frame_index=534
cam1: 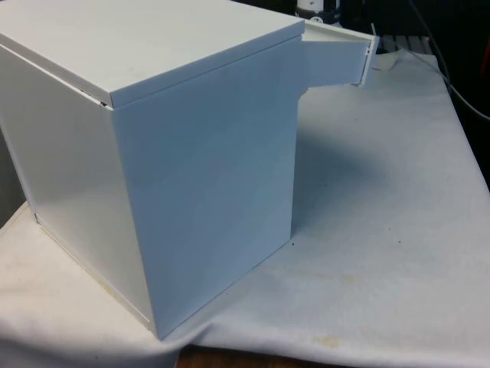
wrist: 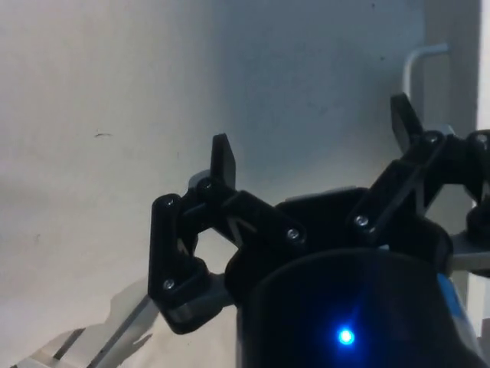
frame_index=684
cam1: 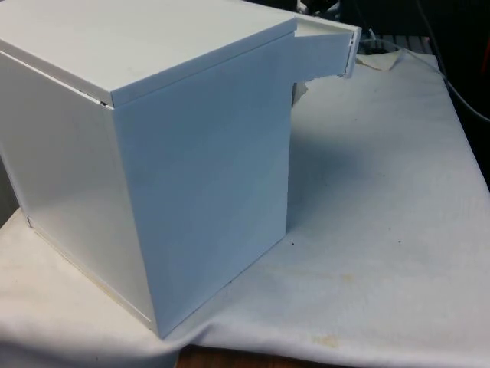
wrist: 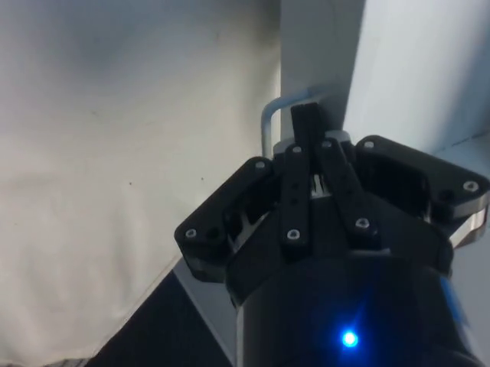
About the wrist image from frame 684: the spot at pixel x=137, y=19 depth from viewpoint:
18.1 in
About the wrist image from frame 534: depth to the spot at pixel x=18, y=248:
19.1 in
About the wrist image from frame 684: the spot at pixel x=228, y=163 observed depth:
28.5 in
